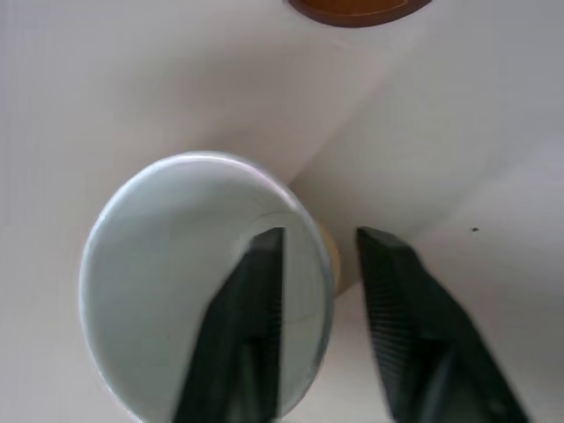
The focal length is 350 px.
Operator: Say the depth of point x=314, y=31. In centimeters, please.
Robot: 17.9 cm
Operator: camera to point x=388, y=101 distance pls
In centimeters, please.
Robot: 16.8 cm
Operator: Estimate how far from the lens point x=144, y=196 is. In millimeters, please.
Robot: 109 mm
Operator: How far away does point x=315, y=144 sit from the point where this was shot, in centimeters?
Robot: 17.8 cm
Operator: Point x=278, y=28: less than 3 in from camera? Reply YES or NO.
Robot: NO
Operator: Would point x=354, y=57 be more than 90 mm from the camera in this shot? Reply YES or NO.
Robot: YES
